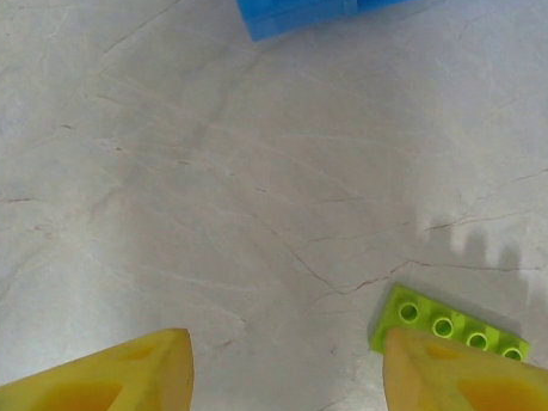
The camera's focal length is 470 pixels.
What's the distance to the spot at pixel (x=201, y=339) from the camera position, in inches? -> 9.0 inches
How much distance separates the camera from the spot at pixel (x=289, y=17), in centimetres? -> 17.0 centimetres
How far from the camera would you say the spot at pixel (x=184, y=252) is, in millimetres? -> 226 millimetres
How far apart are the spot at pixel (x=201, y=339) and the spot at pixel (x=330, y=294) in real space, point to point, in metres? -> 0.065 metres
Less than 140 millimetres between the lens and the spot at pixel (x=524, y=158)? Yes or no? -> no
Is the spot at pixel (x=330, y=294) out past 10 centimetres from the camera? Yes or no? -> yes
